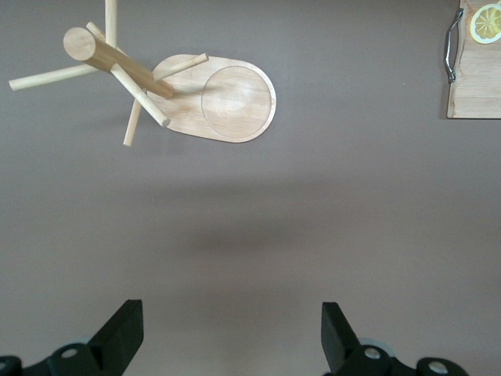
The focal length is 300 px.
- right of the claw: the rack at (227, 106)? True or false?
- False.
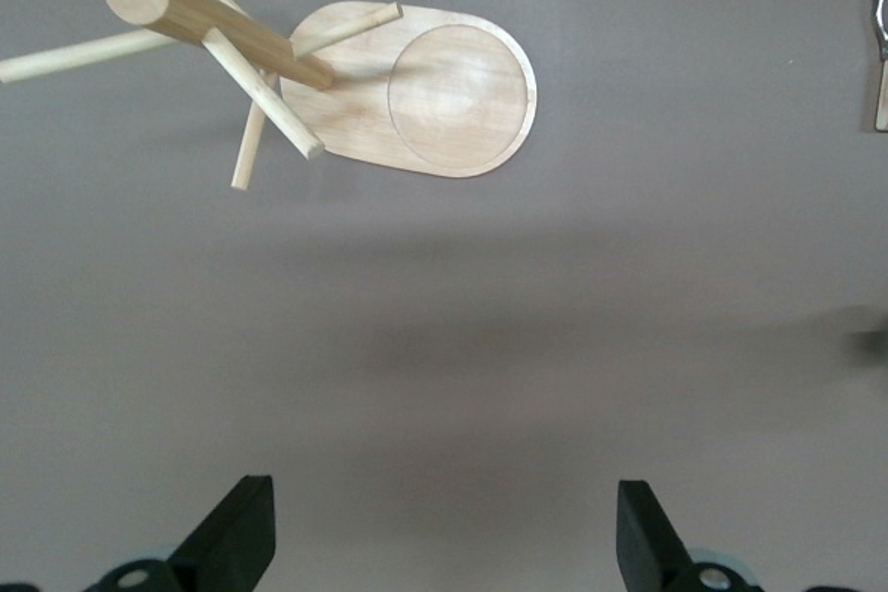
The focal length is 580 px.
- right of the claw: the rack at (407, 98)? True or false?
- False.
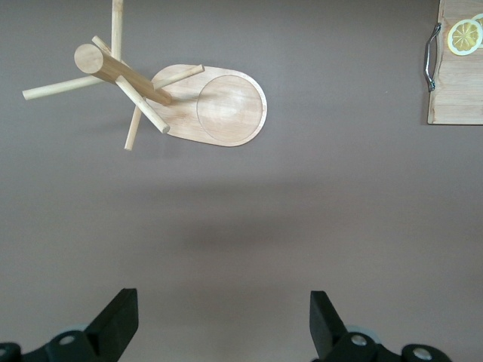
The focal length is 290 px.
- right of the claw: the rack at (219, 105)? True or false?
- False.
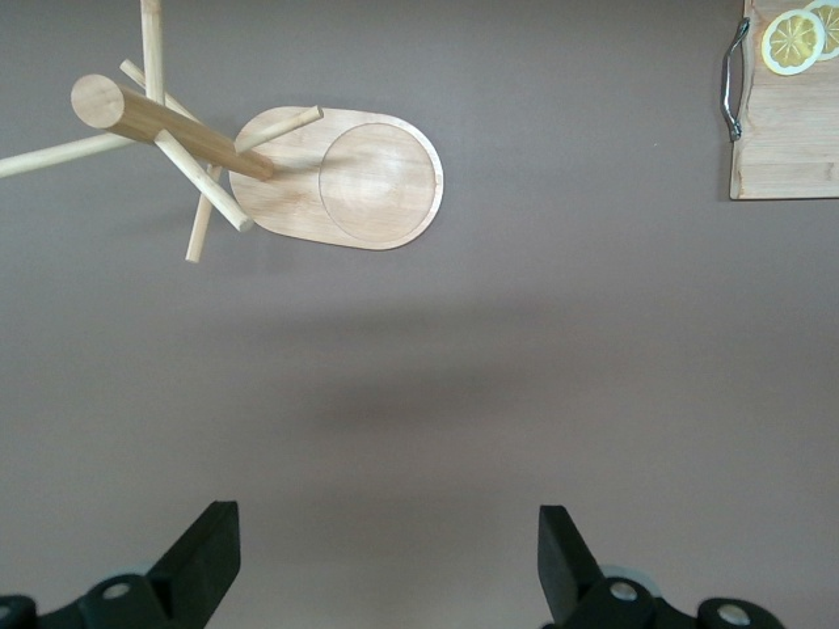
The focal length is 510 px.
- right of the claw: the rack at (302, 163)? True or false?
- False.
